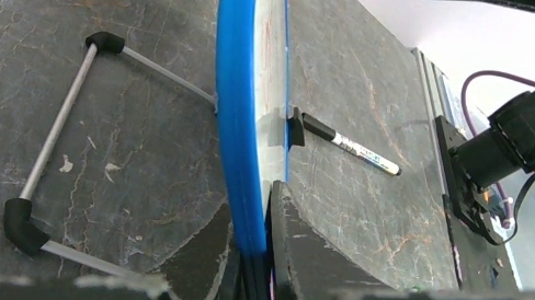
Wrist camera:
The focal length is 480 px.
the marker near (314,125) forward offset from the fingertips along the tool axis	0.191 m
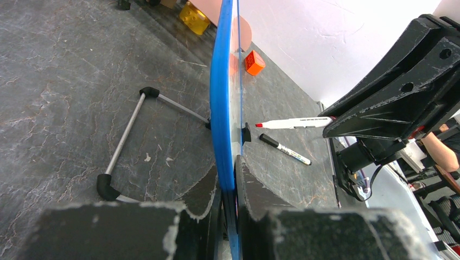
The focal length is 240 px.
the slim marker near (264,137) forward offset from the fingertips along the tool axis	0.176 m
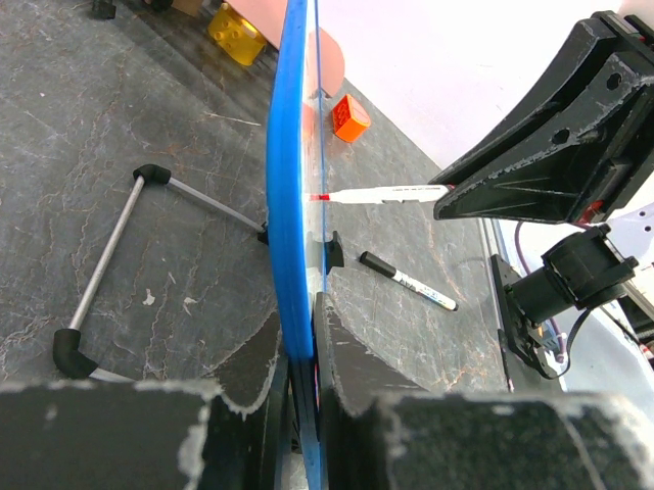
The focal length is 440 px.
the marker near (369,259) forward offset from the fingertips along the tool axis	0.176 m
